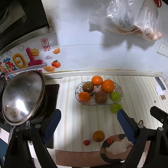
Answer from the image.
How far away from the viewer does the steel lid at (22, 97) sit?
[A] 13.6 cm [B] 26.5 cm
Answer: B
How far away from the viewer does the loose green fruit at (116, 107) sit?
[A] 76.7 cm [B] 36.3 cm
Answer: B
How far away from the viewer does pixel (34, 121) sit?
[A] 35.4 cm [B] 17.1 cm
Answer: A
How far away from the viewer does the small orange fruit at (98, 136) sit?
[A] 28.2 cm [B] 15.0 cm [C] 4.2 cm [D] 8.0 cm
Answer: A
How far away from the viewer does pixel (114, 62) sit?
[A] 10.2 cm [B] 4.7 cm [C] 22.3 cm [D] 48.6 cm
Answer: D
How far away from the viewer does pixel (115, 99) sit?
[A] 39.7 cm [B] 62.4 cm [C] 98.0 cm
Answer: A
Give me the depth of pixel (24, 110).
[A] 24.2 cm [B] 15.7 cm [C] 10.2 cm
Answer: A
